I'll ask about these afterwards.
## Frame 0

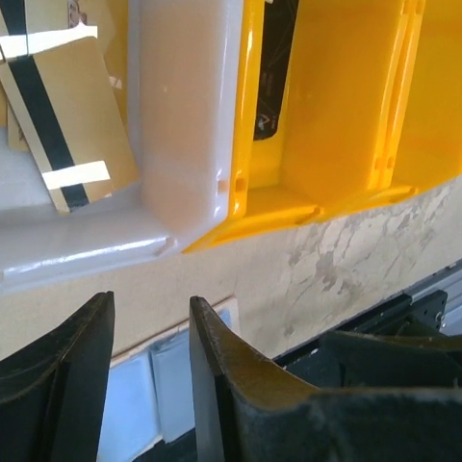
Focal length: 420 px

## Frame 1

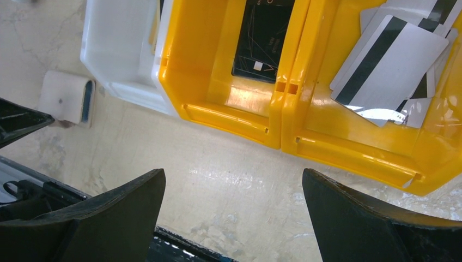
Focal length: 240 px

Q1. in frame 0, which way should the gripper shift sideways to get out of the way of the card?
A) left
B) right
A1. B)

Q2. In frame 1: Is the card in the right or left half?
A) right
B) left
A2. A)

